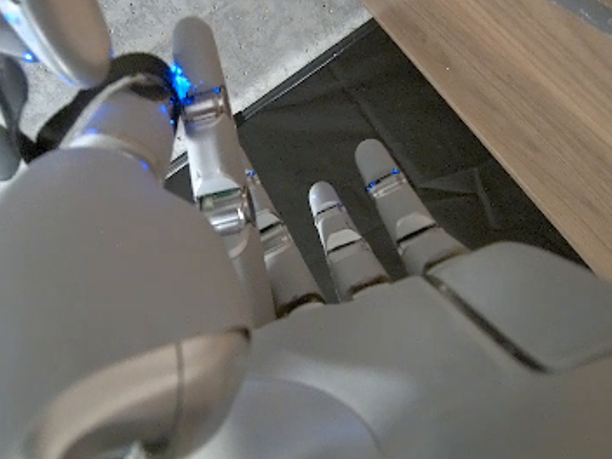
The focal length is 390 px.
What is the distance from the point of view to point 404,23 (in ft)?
2.02

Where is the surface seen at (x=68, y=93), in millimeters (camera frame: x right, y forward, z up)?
(-479, 707, 252)

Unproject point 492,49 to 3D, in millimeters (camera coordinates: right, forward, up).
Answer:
(183, 417, 167)

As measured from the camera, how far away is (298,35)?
0.80 meters

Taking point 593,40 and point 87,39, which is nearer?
point 87,39

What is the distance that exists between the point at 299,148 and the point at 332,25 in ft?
0.88

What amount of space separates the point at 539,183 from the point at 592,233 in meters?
0.07

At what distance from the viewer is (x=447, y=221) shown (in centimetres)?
58.4

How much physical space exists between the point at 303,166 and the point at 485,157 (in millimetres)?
287

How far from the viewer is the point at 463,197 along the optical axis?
59.0 centimetres

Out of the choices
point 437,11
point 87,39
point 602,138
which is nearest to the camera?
point 87,39

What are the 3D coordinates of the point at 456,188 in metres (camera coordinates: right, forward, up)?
(0.211, 0.600, 0.055)

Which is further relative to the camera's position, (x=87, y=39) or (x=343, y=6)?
(x=343, y=6)

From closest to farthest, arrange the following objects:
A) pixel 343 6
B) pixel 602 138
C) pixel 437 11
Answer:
pixel 602 138
pixel 437 11
pixel 343 6

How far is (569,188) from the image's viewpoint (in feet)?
1.36

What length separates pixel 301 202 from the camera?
2.245ft

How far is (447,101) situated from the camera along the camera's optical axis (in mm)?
606

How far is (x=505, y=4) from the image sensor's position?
0.36m

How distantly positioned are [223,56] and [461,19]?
0.48m

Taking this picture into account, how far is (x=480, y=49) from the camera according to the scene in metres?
0.44

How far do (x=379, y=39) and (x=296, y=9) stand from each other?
173 mm

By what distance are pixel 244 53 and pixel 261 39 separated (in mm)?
43
